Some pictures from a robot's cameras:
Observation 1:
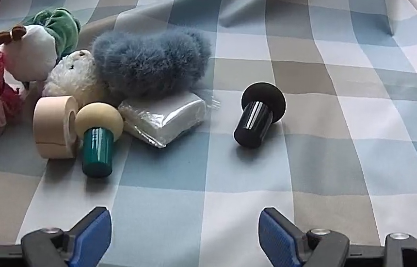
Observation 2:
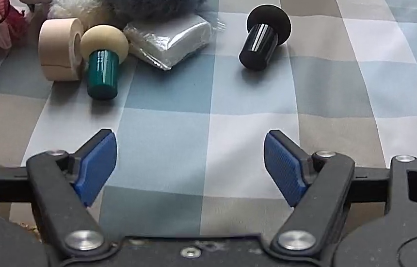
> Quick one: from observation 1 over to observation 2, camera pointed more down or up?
down
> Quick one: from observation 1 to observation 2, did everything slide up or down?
up
